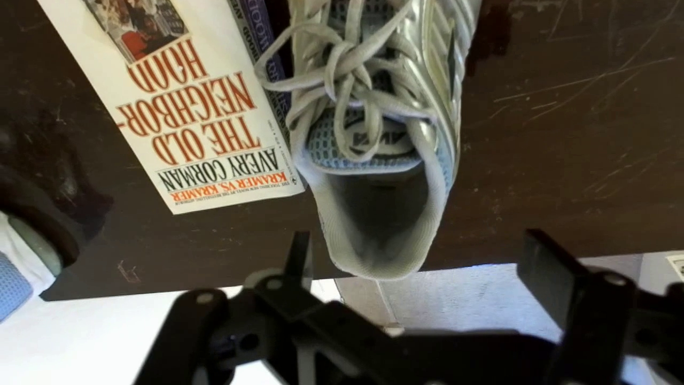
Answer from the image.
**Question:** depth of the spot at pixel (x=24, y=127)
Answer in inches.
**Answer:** Approximately 13.3 inches.

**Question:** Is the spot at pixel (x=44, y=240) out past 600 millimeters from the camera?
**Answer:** Nope.

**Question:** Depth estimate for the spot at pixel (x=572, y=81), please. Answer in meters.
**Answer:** Approximately 0.236 meters.

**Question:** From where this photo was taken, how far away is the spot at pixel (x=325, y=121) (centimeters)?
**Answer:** Approximately 16.3 centimeters.

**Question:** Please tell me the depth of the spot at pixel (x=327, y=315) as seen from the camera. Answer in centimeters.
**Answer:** Approximately 9.3 centimeters.

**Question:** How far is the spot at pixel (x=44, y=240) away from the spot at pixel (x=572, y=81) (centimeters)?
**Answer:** Approximately 49.8 centimeters.

